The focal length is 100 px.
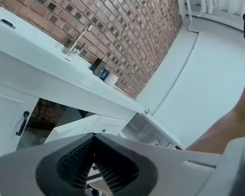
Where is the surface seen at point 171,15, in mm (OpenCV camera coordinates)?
(819, -1180, 1218)

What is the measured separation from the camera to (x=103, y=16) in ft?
2.028

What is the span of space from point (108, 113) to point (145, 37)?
3.359 ft

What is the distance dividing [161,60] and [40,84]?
5.977 feet

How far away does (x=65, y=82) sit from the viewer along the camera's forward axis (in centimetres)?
25.1

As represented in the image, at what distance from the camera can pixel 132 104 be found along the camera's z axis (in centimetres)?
54.8

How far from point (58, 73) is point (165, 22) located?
161.1 centimetres

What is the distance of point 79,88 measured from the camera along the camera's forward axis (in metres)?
0.297

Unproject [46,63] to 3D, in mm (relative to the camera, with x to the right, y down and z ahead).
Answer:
(-154, -71, 158)

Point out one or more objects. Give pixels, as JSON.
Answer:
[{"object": "open door", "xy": [73, 129]}]

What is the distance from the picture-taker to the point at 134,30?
0.911m

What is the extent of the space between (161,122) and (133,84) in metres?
0.676

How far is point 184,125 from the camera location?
132.0 centimetres

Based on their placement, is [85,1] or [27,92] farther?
[85,1]

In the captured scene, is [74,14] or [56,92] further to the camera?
[74,14]

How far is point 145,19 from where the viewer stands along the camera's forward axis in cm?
91.3

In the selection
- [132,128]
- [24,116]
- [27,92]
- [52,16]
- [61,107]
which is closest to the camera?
[27,92]

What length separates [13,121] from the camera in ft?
0.644
